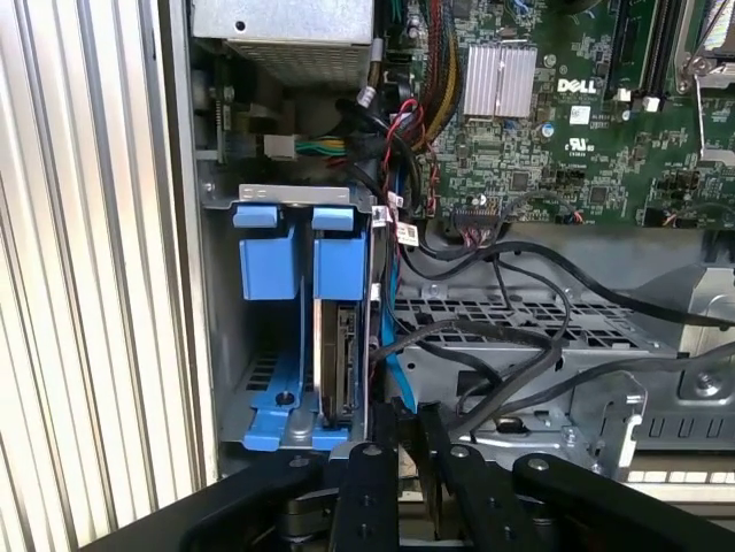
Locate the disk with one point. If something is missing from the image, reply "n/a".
335,355
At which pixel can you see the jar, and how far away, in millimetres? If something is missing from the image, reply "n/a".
n/a
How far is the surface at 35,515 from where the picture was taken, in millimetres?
387mm.
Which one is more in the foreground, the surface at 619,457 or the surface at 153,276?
The surface at 619,457.
